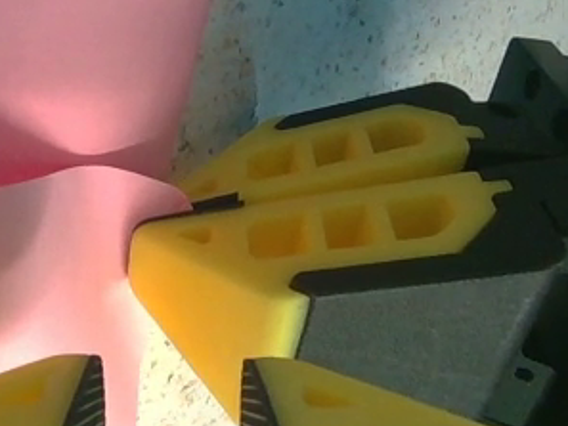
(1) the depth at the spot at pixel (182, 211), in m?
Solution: 0.140 metres
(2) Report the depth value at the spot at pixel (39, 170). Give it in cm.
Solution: 12.4 centimetres
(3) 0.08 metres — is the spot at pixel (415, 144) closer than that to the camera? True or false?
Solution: false
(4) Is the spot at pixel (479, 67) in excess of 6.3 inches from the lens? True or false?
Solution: true
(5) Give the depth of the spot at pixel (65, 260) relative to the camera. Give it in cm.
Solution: 13.6 centimetres
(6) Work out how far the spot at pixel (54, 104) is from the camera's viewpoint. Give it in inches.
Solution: 4.7 inches
